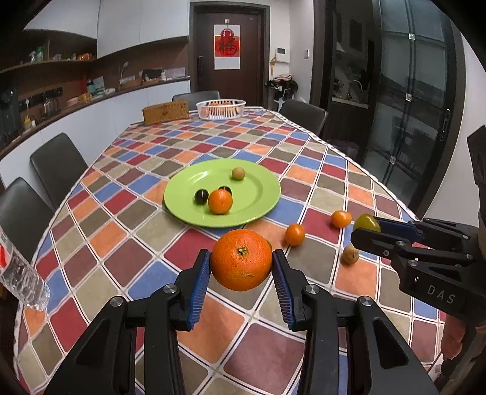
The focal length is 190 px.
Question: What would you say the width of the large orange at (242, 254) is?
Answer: approx. 3.7 centimetres

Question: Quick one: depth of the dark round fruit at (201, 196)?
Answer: approx. 31.8 centimetres

